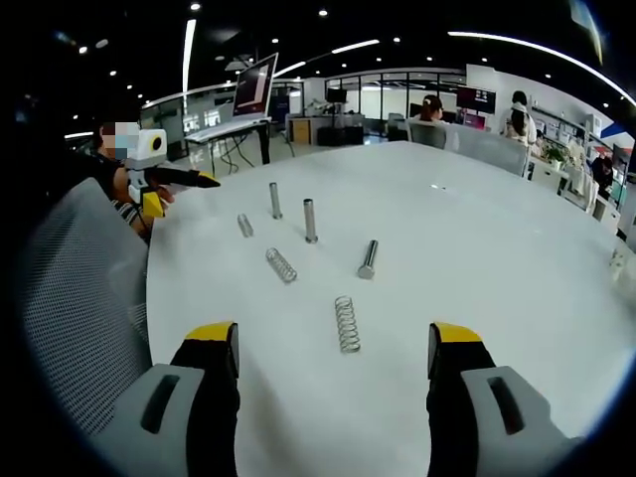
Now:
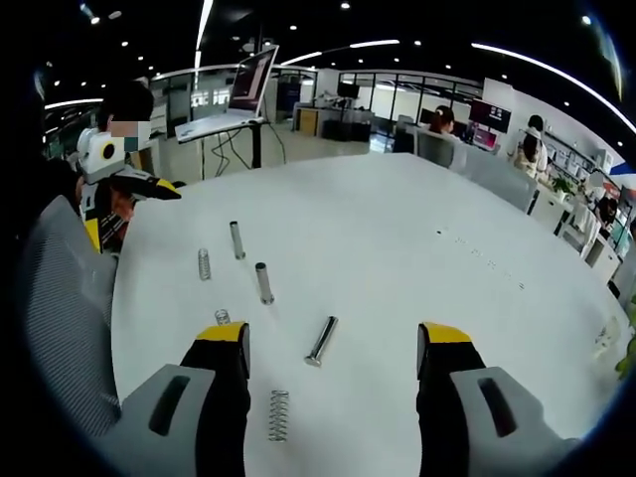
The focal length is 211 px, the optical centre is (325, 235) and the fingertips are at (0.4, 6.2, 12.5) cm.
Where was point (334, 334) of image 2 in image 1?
[377, 253]
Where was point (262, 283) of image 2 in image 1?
[308, 219]
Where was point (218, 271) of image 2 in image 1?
[258, 230]
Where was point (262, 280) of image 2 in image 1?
[308, 215]
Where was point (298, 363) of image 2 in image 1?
[352, 276]
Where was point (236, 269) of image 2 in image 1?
[275, 226]
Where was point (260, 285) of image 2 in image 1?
[306, 222]
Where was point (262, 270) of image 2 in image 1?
[309, 204]
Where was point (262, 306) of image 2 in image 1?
[307, 245]
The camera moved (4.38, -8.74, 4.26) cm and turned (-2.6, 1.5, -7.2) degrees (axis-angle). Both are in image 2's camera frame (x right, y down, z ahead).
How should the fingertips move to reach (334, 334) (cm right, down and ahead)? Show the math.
Match in image 1: (377, 253)
Lens distortion: too large to triangulate
Depth ≈ 21.0 cm
Right of the camera ≈ 1.0 cm
Down from the camera ≈ 10.8 cm
From the fingertips = (right, down, depth) − fingertips = (1.0, 10.8, 21.0) − (0.4, 6.2, 12.5) = (0.6, 4.6, 8.5) cm
Is that point where the fingertips would close? no
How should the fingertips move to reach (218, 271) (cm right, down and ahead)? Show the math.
Match in image 1: (258, 230)
Lens distortion: too large to triangulate
Depth ≈ 26.5 cm
Right of the camera ≈ -15.1 cm
Down from the camera ≈ 5.2 cm
From the fingertips = (right, down, depth) − fingertips = (-15.1, 5.2, 26.5) − (0.4, 6.2, 12.5) = (-15.5, -1.0, 14.0) cm
Is that point where the fingertips would close? no
